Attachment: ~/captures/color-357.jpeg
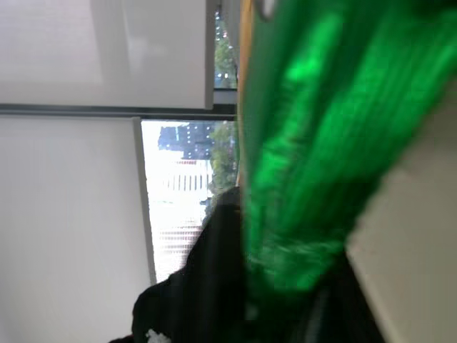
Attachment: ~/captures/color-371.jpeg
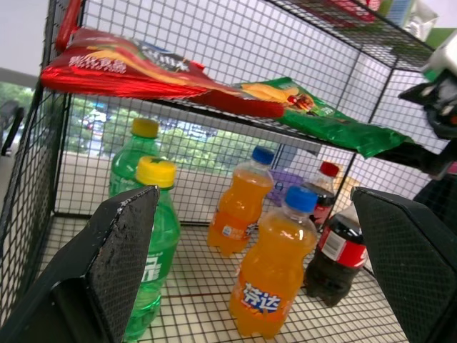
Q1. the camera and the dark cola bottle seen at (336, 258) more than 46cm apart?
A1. no

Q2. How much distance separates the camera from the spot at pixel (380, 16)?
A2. around 28.3cm

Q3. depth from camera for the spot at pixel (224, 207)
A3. around 38.1cm

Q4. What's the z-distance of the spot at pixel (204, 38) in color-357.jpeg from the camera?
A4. around 86.2cm

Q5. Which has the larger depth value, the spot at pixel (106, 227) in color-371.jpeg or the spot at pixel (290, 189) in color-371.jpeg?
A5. the spot at pixel (290, 189) in color-371.jpeg

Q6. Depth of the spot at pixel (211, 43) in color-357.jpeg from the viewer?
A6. around 87.6cm

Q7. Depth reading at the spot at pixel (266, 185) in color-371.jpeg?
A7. around 37.1cm

